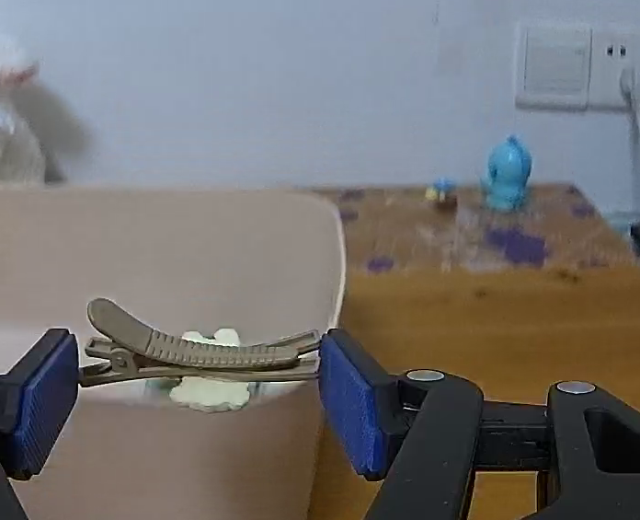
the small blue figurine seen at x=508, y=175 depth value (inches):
25.9
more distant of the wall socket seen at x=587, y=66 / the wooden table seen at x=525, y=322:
wall socket
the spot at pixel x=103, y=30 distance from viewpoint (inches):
25.8
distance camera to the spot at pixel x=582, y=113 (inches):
28.2
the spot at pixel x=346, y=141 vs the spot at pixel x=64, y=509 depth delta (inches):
17.8
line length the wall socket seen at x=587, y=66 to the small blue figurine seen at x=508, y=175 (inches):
6.5
